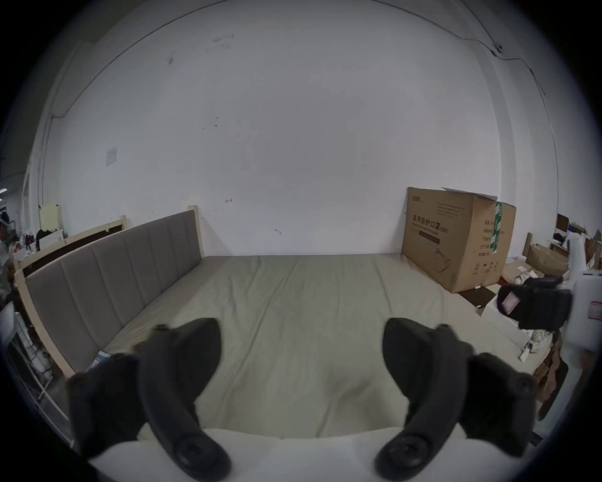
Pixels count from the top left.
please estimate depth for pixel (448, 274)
Its depth is about 71.1 centimetres.
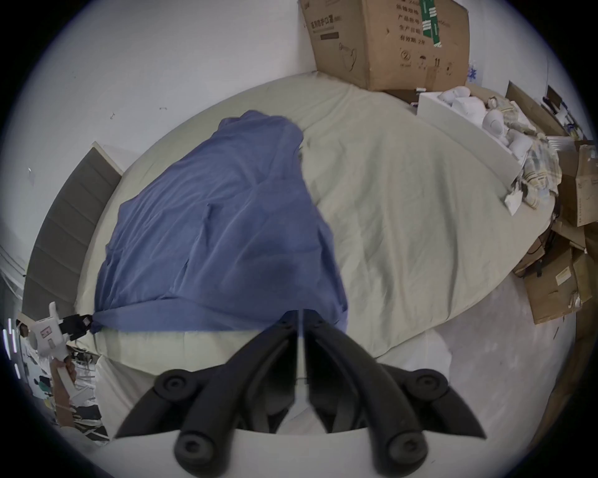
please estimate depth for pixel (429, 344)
Its depth is about 12.7 centimetres.
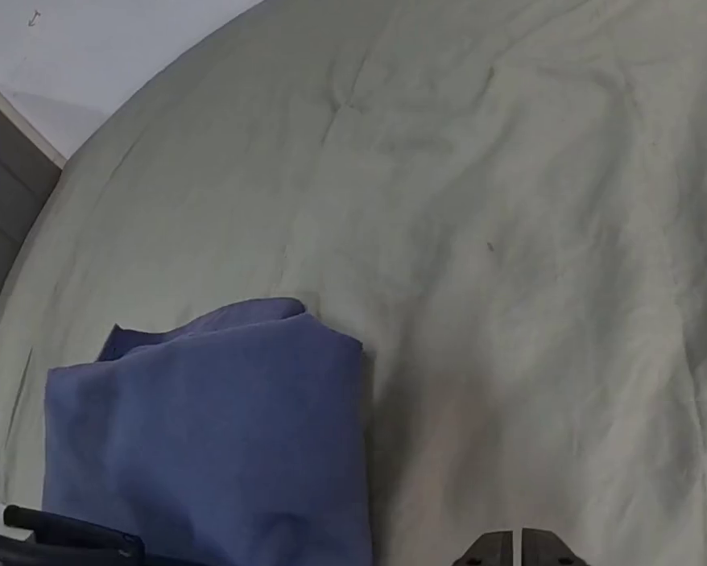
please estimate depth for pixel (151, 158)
Its depth is about 61.2 centimetres.
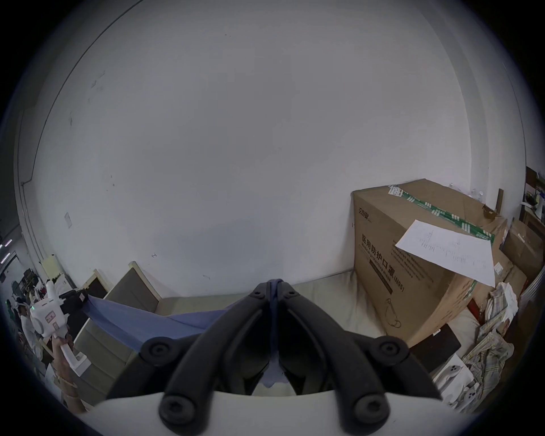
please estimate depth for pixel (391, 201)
Its depth is about 55.0 centimetres.
